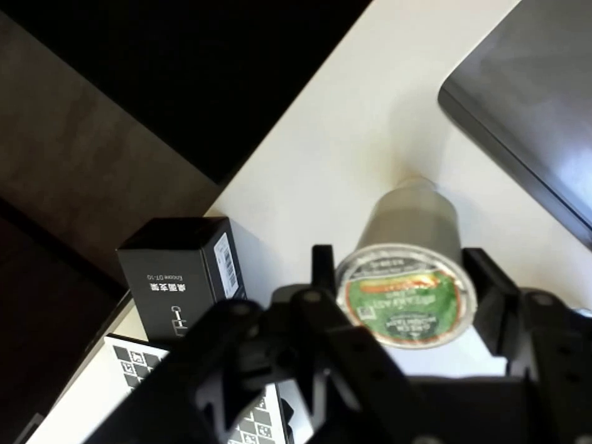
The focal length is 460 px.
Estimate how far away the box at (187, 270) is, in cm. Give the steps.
Real size: about 10.6 cm
Edge pixels: (131, 291), (237, 252)
Size in pixels = sqrt((237 - 131)^2 + (291 - 252)^2) = 113 px
Depth = focal length * real size / size in pixels = 460 * 10.6 / 113 = 43.2 cm
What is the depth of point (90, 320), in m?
1.54
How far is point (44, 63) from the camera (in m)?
1.41
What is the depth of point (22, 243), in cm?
159.4
